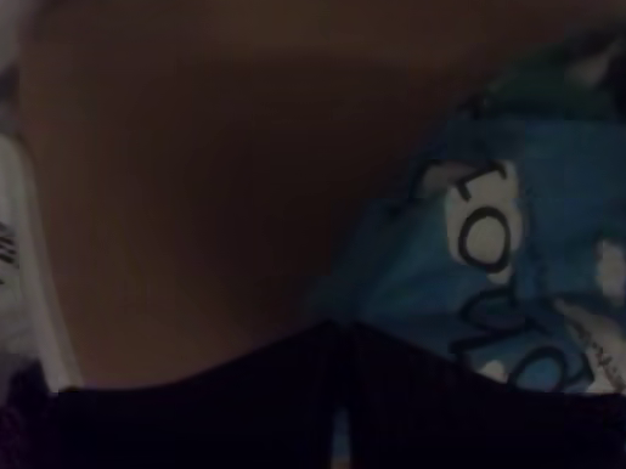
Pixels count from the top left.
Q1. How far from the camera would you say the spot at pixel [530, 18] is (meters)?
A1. It's roughly 0.281 m from the lens.

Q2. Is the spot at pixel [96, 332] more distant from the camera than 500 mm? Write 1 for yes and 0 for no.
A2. 0

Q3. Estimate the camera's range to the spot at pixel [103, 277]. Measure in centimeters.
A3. 24.0 cm or so.

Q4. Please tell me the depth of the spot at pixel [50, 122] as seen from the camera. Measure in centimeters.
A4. The spot at pixel [50, 122] sits about 26.2 cm away.

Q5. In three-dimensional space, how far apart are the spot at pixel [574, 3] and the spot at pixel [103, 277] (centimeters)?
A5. About 44.3 cm apart.

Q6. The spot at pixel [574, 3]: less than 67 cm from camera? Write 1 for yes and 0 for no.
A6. 1

